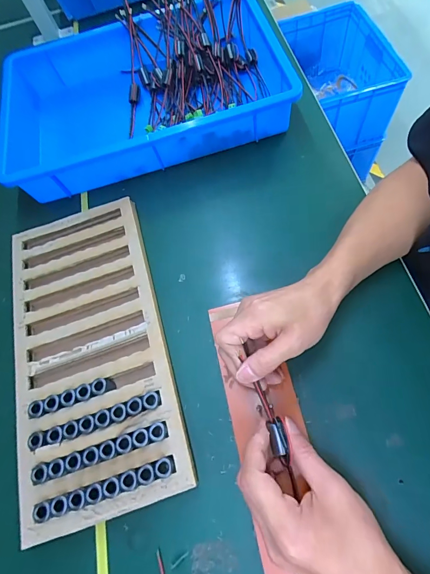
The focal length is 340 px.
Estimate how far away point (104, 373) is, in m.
0.389
